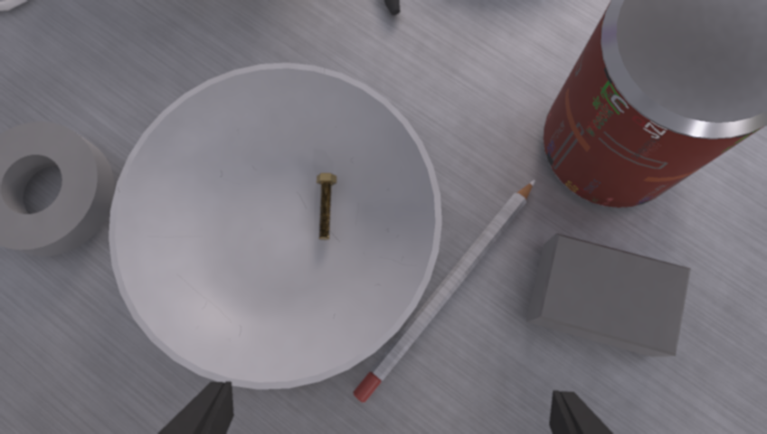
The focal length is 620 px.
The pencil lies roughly 19.5 centimetres from the fingertips.
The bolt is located 20.9 centimetres from the end effector's fingertips.
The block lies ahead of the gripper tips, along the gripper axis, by 16.1 centimetres.
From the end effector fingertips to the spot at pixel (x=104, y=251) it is 25.9 centimetres.
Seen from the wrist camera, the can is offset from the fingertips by 9.3 centimetres right.
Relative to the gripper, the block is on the right.
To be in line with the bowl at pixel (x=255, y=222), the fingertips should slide 7.3 centimetres left.
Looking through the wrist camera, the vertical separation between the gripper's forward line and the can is 4.2 centimetres up.
